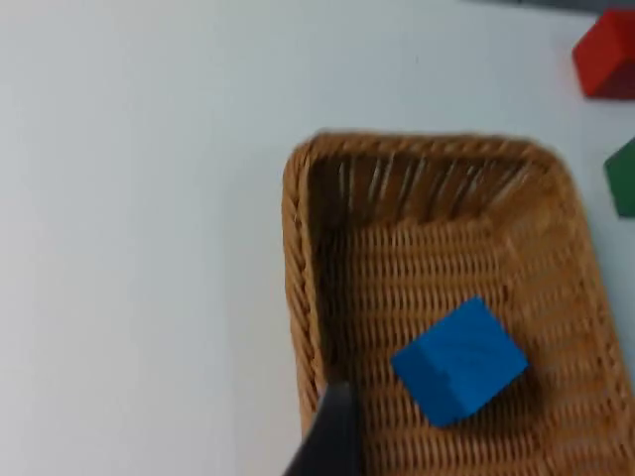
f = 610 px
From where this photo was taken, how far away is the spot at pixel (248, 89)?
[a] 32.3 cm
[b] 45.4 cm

[b]

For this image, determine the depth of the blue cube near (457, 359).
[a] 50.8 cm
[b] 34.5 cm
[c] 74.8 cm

[b]

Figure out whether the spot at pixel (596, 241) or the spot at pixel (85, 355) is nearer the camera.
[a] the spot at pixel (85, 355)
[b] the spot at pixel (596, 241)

[a]

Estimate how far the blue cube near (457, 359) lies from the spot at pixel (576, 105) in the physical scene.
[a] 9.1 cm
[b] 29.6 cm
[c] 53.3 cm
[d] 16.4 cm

[b]

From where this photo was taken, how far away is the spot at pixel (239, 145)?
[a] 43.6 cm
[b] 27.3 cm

[a]

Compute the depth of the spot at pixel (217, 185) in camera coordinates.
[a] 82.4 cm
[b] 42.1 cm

[b]

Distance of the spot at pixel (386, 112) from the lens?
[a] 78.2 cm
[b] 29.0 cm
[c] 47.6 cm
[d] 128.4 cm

[c]

